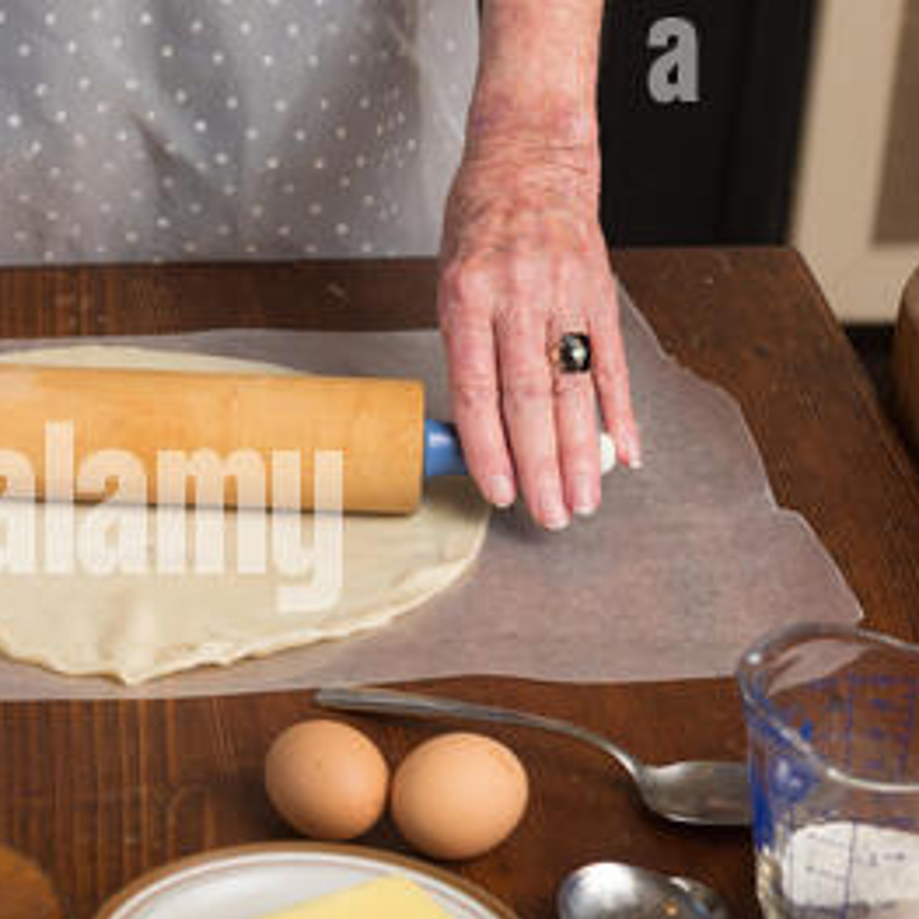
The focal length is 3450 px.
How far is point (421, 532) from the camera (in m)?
1.500
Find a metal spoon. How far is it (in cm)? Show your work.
Position in the image: (651, 780)
Endpoints: (323, 690), (749, 805)
Apparent size = sqrt((749 - 323)**2 + (805 - 690)**2) = 441 px
Real size ~ 16.4 cm
Depth = focal length * real size / apparent size = 3450 * 16.4 / 441 = 128.3 cm
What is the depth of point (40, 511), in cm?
149.3
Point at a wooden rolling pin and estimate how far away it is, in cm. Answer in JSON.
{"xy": [127, 421], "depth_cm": 149.5}
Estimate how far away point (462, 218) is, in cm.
158.6
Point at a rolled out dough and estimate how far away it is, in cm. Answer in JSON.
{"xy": [141, 599], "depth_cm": 142.7}
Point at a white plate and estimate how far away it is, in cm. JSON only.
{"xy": [270, 882], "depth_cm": 120.5}
